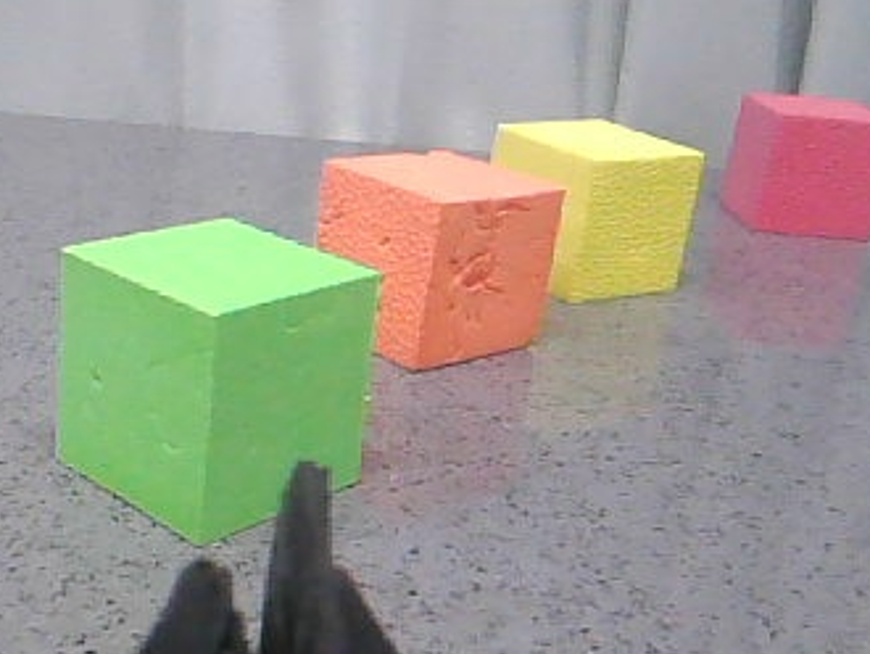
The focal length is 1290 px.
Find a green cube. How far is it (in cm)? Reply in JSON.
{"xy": [214, 378], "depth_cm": 30.4}
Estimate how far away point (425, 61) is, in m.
0.768
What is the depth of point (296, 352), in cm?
32.2
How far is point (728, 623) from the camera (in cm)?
30.8
